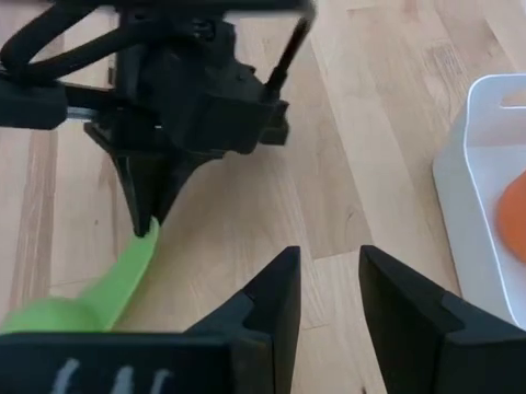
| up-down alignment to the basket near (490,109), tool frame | 2.7 centimeters up. |
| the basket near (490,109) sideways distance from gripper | 13.3 centimeters to the right. |
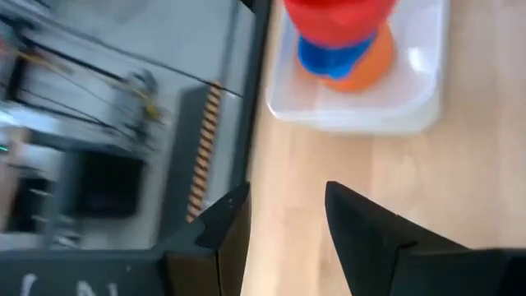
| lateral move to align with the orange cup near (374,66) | 8.9 centimeters to the right. |
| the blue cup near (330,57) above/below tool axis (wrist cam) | 5.3 centimeters up. |
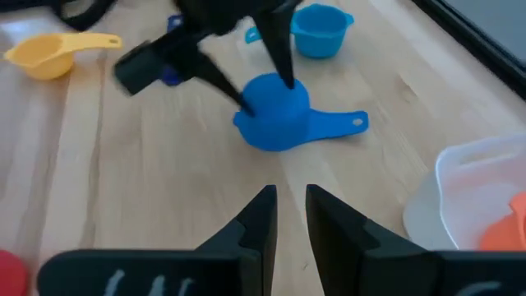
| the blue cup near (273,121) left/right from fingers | 0.2 centimeters to the left. |
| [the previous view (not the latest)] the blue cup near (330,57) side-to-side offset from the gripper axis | 4.8 centimeters to the right. |
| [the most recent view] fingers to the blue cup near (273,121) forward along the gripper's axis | 14.3 centimeters. |
